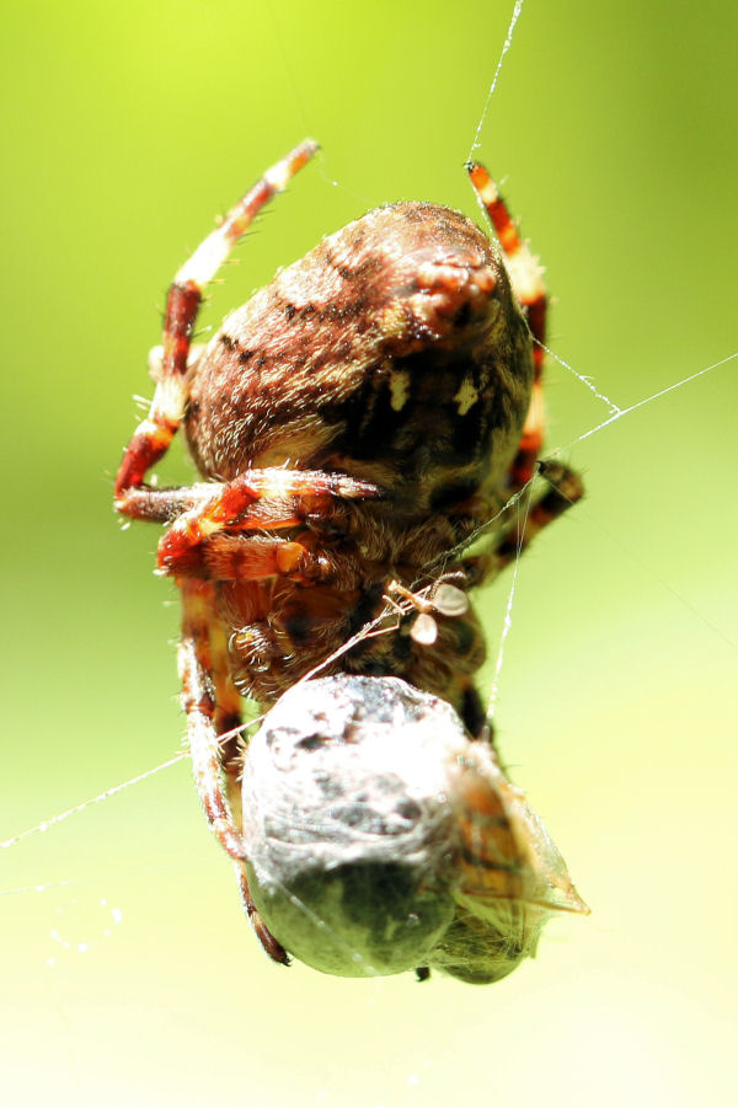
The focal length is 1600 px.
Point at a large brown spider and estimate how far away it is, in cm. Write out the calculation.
Position in the image: (343, 460)
Edges: (245, 903), (472, 165)
Size in the image = sqrt((472 - 245)**2 + (903 - 165)**2) = 772 px
Actual size ~ 2.6 cm
Distance = focal length * actual size / size in the image = 1600 * 2.6 / 772 = 5.4 cm
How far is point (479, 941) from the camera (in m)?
0.047
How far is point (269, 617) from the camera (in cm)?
5.6
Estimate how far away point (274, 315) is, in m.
0.055
